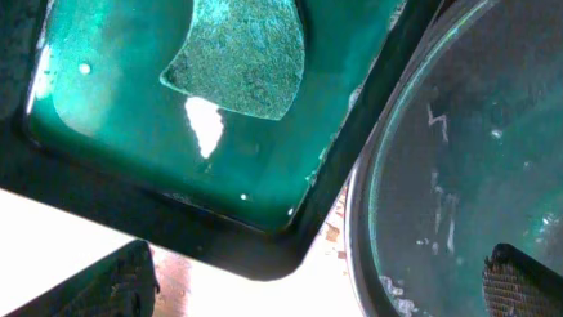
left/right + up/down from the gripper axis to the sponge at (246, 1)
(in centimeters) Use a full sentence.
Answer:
Aligning the claw with the sponge at (246, 1) in the gripper's own frame takes 3.5 cm to the left and 3.3 cm up.
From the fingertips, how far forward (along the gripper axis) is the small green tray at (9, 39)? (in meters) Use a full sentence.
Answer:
Looking down the gripper's axis, the fingertips are behind the small green tray at (9, 39) by 0.129 m.
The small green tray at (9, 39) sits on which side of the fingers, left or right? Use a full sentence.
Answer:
Relative to the end effector, the small green tray at (9, 39) falls on the left.
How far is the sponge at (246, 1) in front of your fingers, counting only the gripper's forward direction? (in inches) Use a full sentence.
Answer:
The approach-axis offset between the TCP and the sponge at (246, 1) is 5.2 in.
